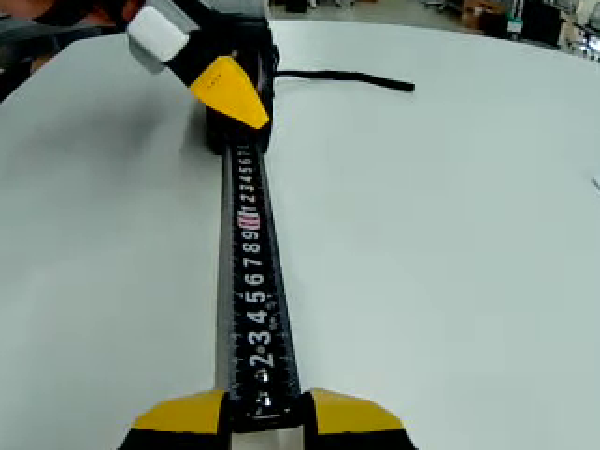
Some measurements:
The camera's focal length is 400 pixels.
The direct distance between the blade at (x=253, y=267) and point (x=120, y=215) works out to 100 mm.
The blade at (x=253, y=267) has a depth from the camera of 161 mm.
The z-distance from the camera to point (x=589, y=21) is 3750 mm.
Of point (x=111, y=245) and point (x=430, y=383), the one in front from the camera's view is point (x=430, y=383).
Point (x=111, y=245) and point (x=585, y=277) sit about 273 mm from each other.
Taking point (x=585, y=277) as the reference, point (x=365, y=28) is farther away by 364 mm.
